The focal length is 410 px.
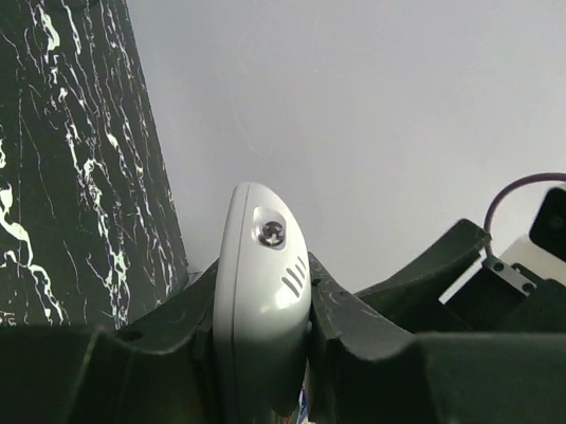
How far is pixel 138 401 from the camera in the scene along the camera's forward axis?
0.154 ft

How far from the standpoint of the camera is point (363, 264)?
0.79 meters

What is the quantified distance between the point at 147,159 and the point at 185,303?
0.56 meters

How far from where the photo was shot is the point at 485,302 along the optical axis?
25.5cm

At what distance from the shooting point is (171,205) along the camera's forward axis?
0.70m

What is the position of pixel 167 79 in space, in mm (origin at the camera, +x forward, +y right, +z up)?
(712, -202, 232)

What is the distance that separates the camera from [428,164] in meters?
0.75

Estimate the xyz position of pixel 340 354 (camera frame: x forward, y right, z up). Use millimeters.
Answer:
(62, 8, -21)

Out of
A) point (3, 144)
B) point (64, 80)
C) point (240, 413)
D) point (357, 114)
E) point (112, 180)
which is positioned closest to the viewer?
point (240, 413)

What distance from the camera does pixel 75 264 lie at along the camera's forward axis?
1.249 ft

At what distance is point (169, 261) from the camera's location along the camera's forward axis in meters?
0.64

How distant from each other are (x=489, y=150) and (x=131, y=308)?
0.65m

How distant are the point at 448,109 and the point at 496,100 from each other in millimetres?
84

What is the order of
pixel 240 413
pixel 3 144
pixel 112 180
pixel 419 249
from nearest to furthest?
pixel 240 413 → pixel 3 144 → pixel 112 180 → pixel 419 249

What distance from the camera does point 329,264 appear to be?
2.598 ft

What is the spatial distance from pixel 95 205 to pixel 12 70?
0.506ft

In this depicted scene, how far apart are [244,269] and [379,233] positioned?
0.72 m

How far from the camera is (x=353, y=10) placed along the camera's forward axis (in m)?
0.69

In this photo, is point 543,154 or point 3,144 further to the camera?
point 543,154

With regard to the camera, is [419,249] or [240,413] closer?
[240,413]

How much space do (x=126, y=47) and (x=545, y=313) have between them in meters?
0.61

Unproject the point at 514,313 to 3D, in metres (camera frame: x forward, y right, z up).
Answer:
(0.232, 0.129, -0.057)
